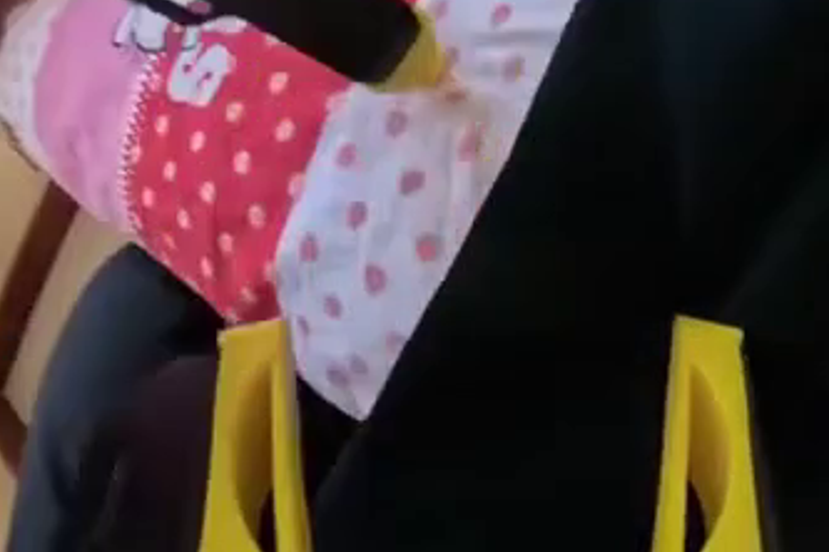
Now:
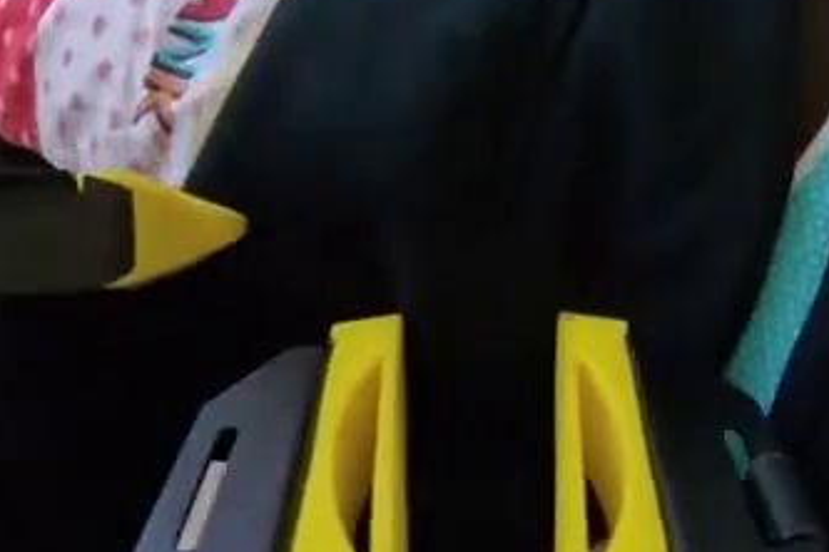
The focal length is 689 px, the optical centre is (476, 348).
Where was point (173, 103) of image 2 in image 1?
hidden
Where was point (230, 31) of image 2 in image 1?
hidden
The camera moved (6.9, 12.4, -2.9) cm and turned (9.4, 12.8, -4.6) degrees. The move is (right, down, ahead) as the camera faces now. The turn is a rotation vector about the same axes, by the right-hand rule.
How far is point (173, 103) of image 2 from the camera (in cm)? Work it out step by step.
Same point in image 1: hidden, so can't triangulate
Depth ≈ 19.0 cm
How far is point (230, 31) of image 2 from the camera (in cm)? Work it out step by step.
Same point in image 1: hidden, so can't triangulate
Depth ≈ 18.8 cm
